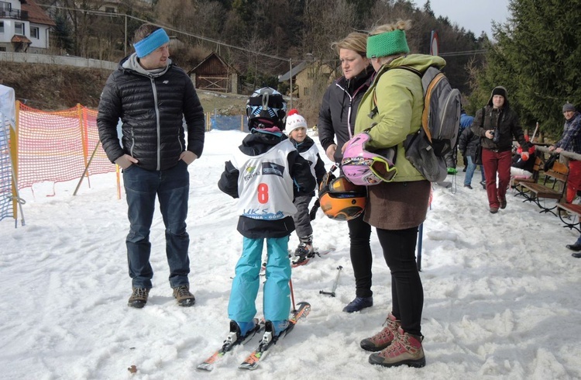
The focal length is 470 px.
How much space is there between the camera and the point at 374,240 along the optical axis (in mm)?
6000

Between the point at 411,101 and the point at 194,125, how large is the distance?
2.23 metres

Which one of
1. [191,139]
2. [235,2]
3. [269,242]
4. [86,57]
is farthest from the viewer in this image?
[235,2]

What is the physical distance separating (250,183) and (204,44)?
6876 cm

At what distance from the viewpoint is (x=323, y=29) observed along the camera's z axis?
178 ft

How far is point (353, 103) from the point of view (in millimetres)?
3836

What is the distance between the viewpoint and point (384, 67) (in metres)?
2.88

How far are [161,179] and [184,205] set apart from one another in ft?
1.01

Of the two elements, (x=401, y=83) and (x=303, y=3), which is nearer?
(x=401, y=83)

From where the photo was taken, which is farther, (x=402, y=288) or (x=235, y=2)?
(x=235, y=2)

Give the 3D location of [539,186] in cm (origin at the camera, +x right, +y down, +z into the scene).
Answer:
(518, -7, 970)

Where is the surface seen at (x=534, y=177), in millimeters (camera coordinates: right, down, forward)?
(5751, -283, 11008)

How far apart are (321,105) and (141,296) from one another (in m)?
2.32

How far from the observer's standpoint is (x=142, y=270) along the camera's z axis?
4.10m

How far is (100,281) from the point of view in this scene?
4695 mm

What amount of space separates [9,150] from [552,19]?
495 inches

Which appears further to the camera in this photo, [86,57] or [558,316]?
[86,57]

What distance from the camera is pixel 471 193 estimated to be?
10453 mm

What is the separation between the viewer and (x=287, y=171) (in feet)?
11.1

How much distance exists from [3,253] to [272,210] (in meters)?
3.86

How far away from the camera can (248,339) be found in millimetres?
3389

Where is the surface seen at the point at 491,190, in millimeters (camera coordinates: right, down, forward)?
(3502, 7, 8125)

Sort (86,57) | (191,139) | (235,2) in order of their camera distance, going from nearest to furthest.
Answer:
(191,139)
(86,57)
(235,2)
